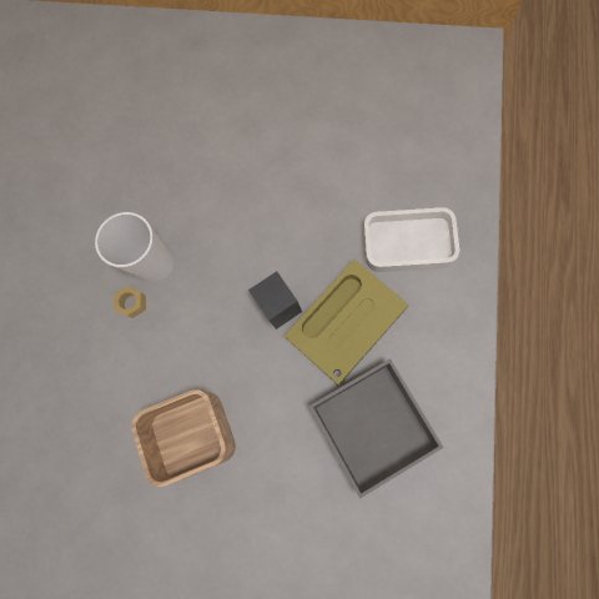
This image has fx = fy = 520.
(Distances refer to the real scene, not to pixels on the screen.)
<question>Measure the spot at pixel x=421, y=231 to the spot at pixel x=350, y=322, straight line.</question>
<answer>17.9 centimetres.</answer>
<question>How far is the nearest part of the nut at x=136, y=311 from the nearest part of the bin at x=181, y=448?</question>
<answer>14.1 centimetres.</answer>
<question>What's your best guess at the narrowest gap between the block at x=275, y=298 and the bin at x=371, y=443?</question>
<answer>12.2 centimetres.</answer>
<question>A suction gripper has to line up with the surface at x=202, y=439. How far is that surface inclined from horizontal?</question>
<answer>0 deg.</answer>
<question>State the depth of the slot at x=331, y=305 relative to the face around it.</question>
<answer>2.3 centimetres.</answer>
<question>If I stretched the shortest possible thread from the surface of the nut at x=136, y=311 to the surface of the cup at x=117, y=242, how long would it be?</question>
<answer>1.9 centimetres.</answer>
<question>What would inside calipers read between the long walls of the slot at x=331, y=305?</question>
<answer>2.9 centimetres.</answer>
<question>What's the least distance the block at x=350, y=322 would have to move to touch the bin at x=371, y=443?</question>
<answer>0.7 centimetres.</answer>
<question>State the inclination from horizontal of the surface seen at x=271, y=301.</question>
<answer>0 deg.</answer>
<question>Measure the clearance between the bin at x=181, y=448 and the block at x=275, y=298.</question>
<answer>12.4 centimetres.</answer>
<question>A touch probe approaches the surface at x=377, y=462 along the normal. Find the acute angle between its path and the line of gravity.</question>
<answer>0 deg.</answer>
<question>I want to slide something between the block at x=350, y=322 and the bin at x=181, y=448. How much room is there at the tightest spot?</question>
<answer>12.5 centimetres.</answer>
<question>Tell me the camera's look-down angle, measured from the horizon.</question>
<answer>76 deg.</answer>
